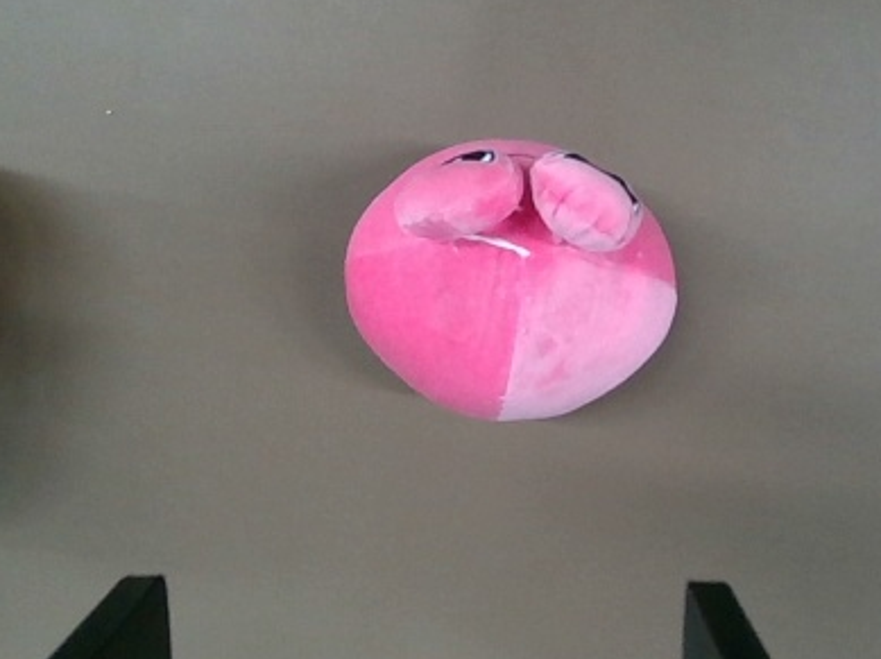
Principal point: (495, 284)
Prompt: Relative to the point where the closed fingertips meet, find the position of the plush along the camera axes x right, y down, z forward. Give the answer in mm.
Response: [16, -66, 260]

